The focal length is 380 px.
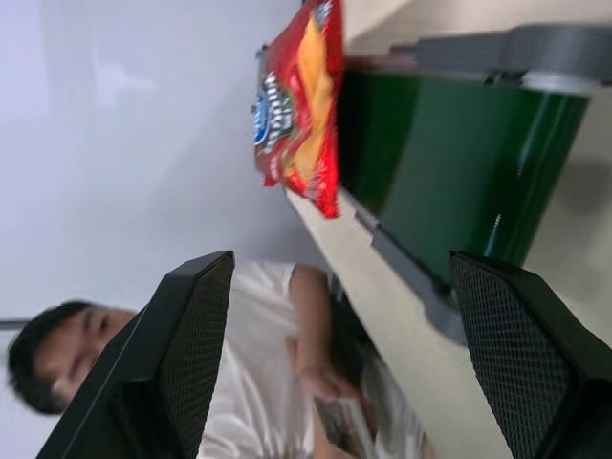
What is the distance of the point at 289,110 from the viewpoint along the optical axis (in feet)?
0.923

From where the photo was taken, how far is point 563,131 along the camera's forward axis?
0.362ft

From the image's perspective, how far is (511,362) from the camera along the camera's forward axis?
7.4cm

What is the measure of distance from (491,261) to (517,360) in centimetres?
2.5

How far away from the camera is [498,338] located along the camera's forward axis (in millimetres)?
79

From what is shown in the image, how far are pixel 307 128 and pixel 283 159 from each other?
0.144 feet

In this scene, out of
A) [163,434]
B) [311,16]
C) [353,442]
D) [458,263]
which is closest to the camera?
[163,434]

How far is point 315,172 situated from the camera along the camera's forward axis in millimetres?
240

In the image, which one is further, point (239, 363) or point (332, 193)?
point (239, 363)

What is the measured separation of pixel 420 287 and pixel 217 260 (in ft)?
0.315

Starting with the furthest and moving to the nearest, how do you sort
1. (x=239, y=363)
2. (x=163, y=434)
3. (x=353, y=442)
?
(x=239, y=363), (x=353, y=442), (x=163, y=434)

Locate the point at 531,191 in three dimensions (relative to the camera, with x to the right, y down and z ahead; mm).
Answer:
(69, -12, 116)

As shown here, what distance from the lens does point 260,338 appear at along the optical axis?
776 millimetres

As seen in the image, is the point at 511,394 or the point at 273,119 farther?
the point at 273,119

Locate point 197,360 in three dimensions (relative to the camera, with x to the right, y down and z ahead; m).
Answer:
(-0.021, 0.025, 0.073)

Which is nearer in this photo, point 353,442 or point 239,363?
point 353,442

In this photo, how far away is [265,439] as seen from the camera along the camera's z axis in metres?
0.683

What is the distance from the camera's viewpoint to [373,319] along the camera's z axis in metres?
0.400

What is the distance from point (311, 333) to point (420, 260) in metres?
0.532

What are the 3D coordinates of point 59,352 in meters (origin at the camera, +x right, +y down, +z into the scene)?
(-0.453, 0.221, 0.686)

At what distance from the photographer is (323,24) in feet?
0.706

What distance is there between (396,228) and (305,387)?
17.55 inches

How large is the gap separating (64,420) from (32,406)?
834 millimetres
